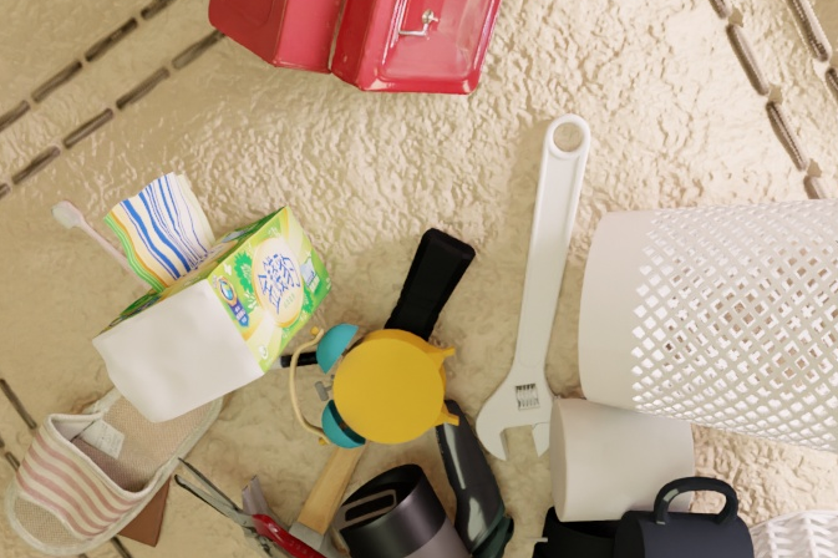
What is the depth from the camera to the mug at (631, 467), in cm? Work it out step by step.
Edges: (548, 459), (695, 459)
True size parallel to the image plane: about 11.0 cm
Size in the image = 695 - 548 = 147 px
Focal length: about 1140 px
Depth = focal length * true size / size in the image = 1140 * 11.0 / 147 = 85.3 cm
